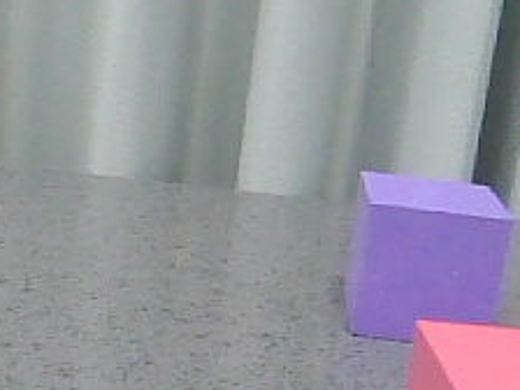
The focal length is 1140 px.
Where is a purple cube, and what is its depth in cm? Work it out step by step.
Pixel: (430, 247)
Opposite edges: (351, 249), (502, 271)
Apparent span = sqrt((502 - 351)**2 + (271 - 249)**2) = 153 px
Actual span ~ 6.5 cm
Distance = focal length * actual span / apparent span = 1140 * 6.5 / 153 = 48.4 cm
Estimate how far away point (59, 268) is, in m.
0.535
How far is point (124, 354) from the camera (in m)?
0.443
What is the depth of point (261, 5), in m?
0.707
